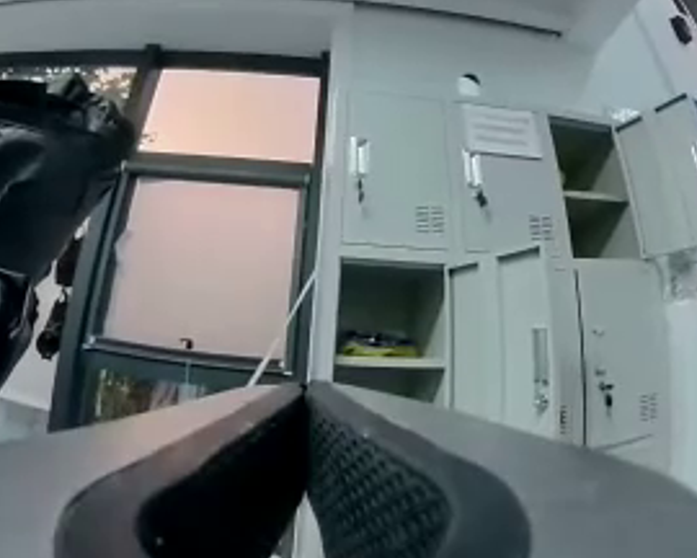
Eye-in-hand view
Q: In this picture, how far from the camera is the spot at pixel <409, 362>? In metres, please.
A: about 0.902 m
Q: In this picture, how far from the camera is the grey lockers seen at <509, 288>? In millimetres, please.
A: about 748 mm
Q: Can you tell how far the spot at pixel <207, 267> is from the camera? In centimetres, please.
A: about 154.7 cm
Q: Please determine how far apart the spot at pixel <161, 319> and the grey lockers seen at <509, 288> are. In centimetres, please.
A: about 130.6 cm
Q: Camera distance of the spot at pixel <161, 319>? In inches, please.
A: about 58.7 in
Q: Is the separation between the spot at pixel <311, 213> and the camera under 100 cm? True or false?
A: false
